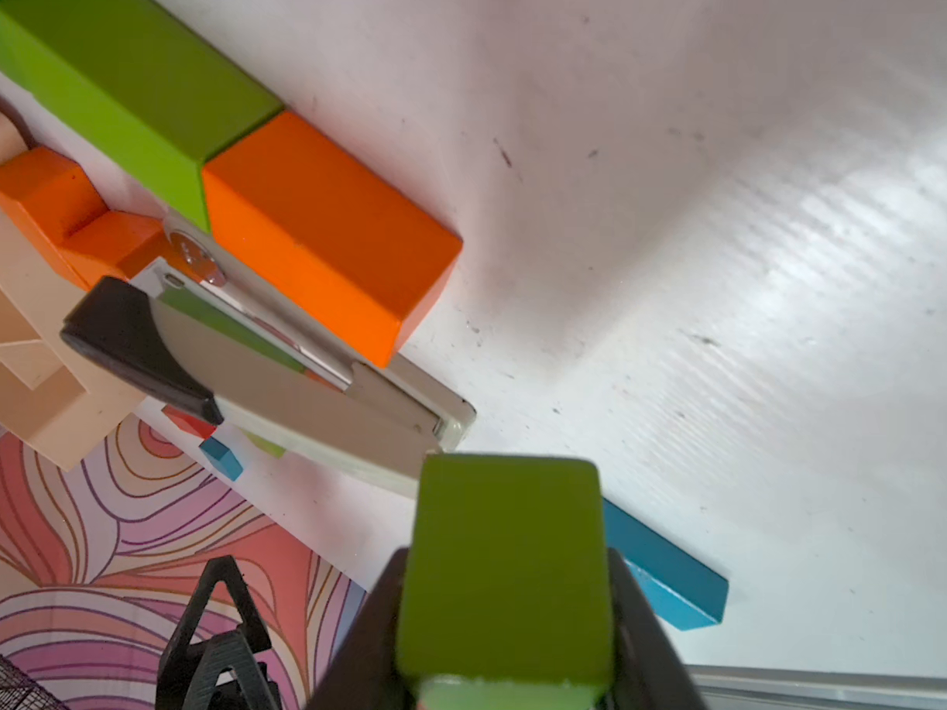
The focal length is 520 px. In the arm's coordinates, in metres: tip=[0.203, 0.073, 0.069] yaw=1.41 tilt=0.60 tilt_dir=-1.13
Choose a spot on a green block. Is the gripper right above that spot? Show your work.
Green block: pixel (506, 598)
Spot straight below the gripper: (520, 576)
Offset right in the image ≈ 0.003 m
Offset up in the image ≈ 0.020 m, ignoring height (the point only appears below the landing spot because of the viewpoint)
Image right, in the arm's axes = (cos(yaw), sin(yaw)) = (cos(1.41), sin(1.41)) = (0.160, 0.987)
Image up, in the arm's axes = (-sin(yaw), cos(yaw)) = (-0.987, 0.160)
Move = offset right × image right + offset up × image up = 0.003 × (0.160, 0.987) + 0.020 × (-0.987, 0.160) = (-0.019, 0.006) m
New position = tip + move = (0.203, 0.073) + (-0.019, 0.006) = (0.184, 0.079) m
Length of the move = √((-0.019)² + 0.006²) = 0.01992 m
Lined up (within 0.02 m)? 0.01992 < 0.02, so yes
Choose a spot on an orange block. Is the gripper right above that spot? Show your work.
Orange block: pixel (320, 227)
Spot straight below the gripper: (520, 576)
Offset right in the image ≈ -0.076 m
Offset up in the image ≈ 0.021 m
Image right, in the arm's axes = (cos(yaw), sin(yaw)) = (cos(1.41), sin(1.41)) = (0.160, 0.987)
Image up, in the arm's axes = (-sin(yaw), cos(yaw)) = (-0.987, 0.160)
Move = offset right × image right + offset up × image up = -0.076 × (0.160, 0.987) + 0.021 × (-0.987, 0.160) = (-0.033, -0.072) m
New position = tip + move = (0.203, 0.073) + (-0.033, -0.072) = (0.170, 0.001) m
Length of the move = √((-0.033)² + (-0.072)²) = 0.079 m
Lined up (within 0.02 m)? 0.079 ≥ 0.02, so no
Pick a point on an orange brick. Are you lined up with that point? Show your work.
Orange brick: pixel (124, 239)
Spot straight below the gripper: (520, 576)
Offset right in the image ≈ -0.228 m
Offset up in the image ≈ -0.052 m, ignoring height (the point only appears above the landing spot because of the viewpoint)
Image right, in the arm's axes = (cos(yaw), sin(yaw)) = (cos(1.41), sin(1.41)) = (0.160, 0.987)
Image up, in the arm's axes = (-sin(yaw), cos(yaw)) = (-0.987, 0.160)
Move = offset right × image right + offset up × image up = -0.228 × (0.160, 0.987) + (-0.052) × (-0.987, 0.160) = (0.015, -0.233) m
New position = tip + move = (0.203, 0.073) + (0.015, -0.233) = (0.218, -0.160) m
Length of the move = √(0.015² + (-0.233)²) = 0.233 m
Lined up (within 0.02 m)? 0.233 ≥ 0.02, so no
